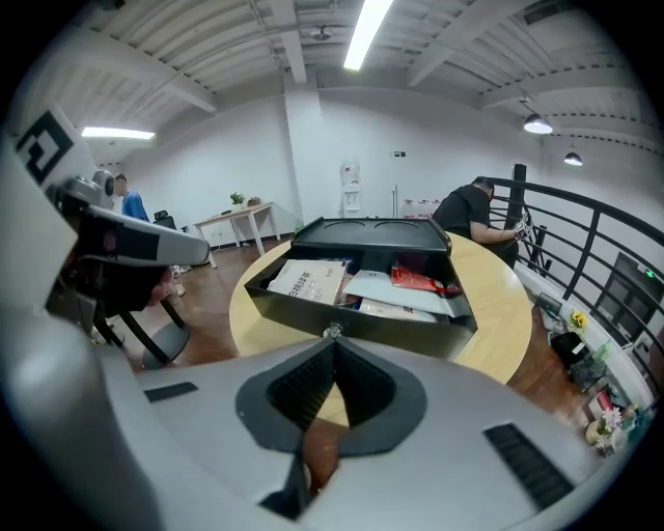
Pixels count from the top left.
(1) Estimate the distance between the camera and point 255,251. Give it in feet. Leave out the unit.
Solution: 8.2
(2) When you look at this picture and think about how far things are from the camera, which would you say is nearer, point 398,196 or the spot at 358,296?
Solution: spot at 358,296
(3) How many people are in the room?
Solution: Two people.
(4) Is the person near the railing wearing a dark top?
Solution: Yes, the person near the railing is wearing a dark top.
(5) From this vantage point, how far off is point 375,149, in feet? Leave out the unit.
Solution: 7.4
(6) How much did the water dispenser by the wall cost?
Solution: I can't tell what the water dispenser cost from a photo.
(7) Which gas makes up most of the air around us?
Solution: Nitrogen.
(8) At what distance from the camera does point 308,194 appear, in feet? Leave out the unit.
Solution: 8.0
